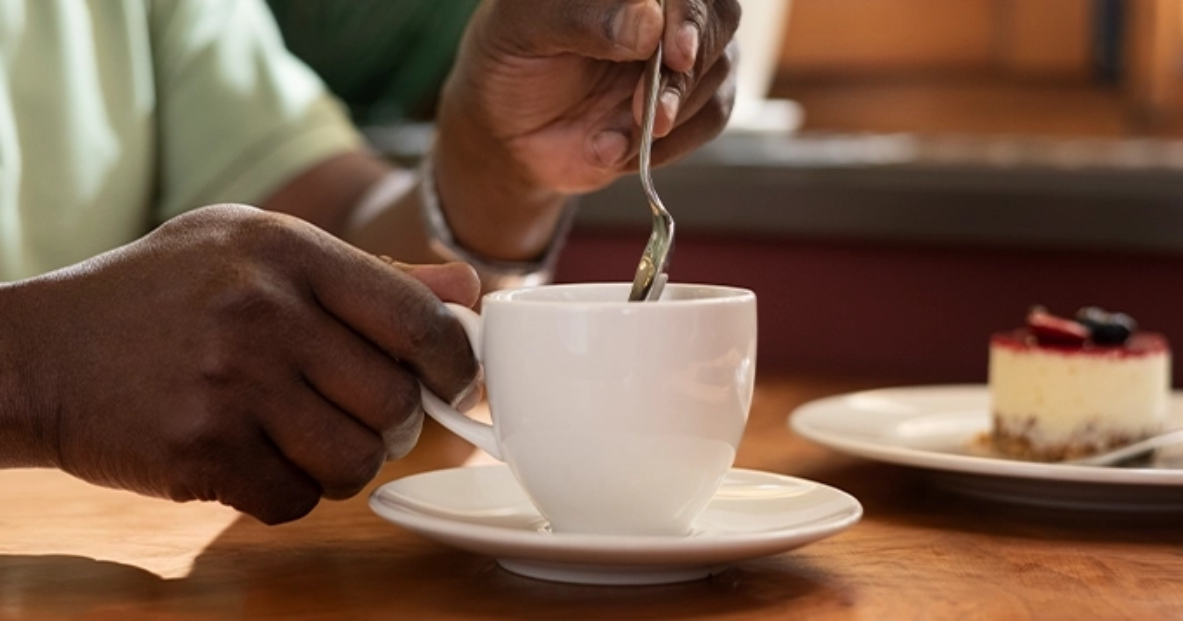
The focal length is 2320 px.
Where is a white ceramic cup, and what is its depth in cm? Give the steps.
Pixel: (611, 399)
Edge pixels: (423, 392), (750, 402)
Apparent size = √((750 − 423)² + (402 − 392)²) = 327 px
Real size ≈ 10.0 cm
Depth = focal length × real size ÷ apparent size = 2320 × 10.0 ÷ 327 = 70.9 cm
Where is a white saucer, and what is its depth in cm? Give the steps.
Pixel: (604, 555)
Edge pixels: (371, 507), (851, 524)
Apparent size = √((851 − 371)² + (524 − 507)²) = 480 px
Real size ≈ 15.0 cm
Depth = focal length × real size ÷ apparent size = 2320 × 15.0 ÷ 480 = 72.5 cm
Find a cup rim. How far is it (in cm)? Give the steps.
Pixel: (621, 303)
Edge pixels: (482, 300), (754, 296)
Apparent size = √((754 − 482)² + (300 − 296)²) = 272 px
Real size ≈ 8.6 cm
Depth = focal length × real size ÷ apparent size = 2320 × 8.6 ÷ 272 = 73.4 cm
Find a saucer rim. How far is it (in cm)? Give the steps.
Pixel: (616, 541)
Edge pixels: (373, 510), (853, 524)
Apparent size = √((853 − 373)² + (524 − 510)²) = 480 px
Real size ≈ 14.0 cm
Depth = focal length × real size ÷ apparent size = 2320 × 14.0 ÷ 480 = 67.7 cm
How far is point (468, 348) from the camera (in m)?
0.737
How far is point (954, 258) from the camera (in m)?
1.443
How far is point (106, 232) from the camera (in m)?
1.214
